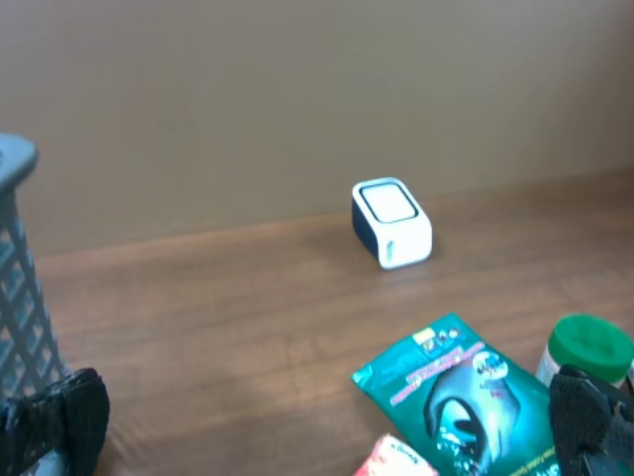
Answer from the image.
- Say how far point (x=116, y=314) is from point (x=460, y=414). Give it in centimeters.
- Roughly 43 centimeters
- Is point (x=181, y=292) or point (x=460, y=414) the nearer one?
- Point (x=460, y=414)
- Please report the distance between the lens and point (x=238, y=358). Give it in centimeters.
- Roughly 49 centimeters
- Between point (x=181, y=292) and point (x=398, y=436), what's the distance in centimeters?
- Roughly 35 centimeters
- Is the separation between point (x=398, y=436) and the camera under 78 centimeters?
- Yes
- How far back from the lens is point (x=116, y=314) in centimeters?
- Roughly 56 centimeters
